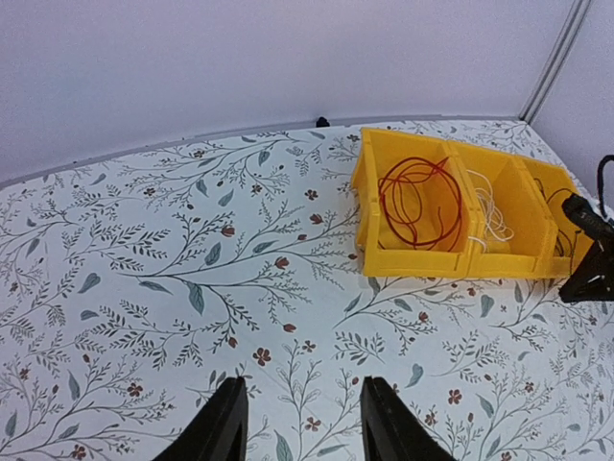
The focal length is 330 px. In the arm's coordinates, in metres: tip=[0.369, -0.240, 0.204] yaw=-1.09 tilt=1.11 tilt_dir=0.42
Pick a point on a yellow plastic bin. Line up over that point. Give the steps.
Yellow plastic bin: at (389, 256)
Going straight down, the gripper lands at: (277, 424)
Offset right in the picture ~ 0.104 m
Offset up in the picture ~ 0.156 m
Picture right, in the arm's axes = (cos(yaw), sin(yaw)) = (cos(-1.09), sin(-1.09)) = (0.462, -0.887)
Picture up, in the arm's axes = (-sin(yaw), cos(yaw)) = (0.887, 0.462)
Move = offset right * picture right + offset up * picture up = 0.104 * (0.462, -0.887) + 0.156 * (0.887, 0.462) = (0.186, -0.020) m
New position = tip + move = (0.369, -0.240) + (0.186, -0.020) = (0.555, -0.260) m
Length of the move = sqrt(0.186**2 + (-0.020)**2) = 0.187 m
Lined up before the move (within 0.02 m)? 0.187 >= 0.02, so no
